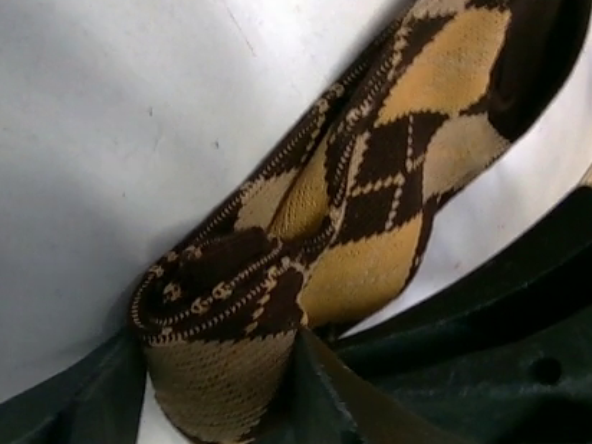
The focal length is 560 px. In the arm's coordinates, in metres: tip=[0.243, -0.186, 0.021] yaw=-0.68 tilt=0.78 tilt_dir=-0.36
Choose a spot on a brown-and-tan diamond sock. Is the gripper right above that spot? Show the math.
Brown-and-tan diamond sock: pixel (387, 164)
Spot straight below the gripper: (217, 336)
Error right in the image ~ 0.056 m
Error up in the image ~ 0.034 m
Image right, in the arm's axes = (cos(yaw), sin(yaw)) = (cos(-0.68), sin(-0.68)) = (0.778, -0.629)
Image up, in the arm's axes = (-sin(yaw), cos(yaw)) = (0.629, 0.778)
Move = error right * image right + error up * image up = 0.056 * (0.778, -0.629) + 0.034 * (0.629, 0.778) = (0.065, -0.009) m
New position = tip + move = (0.243, -0.186) + (0.065, -0.009) = (0.308, -0.195) m
Length of the move = sqrt(0.065**2 + (-0.009)**2) = 0.066 m
Lined up (within 0.02 m)? 0.066 >= 0.02, so no
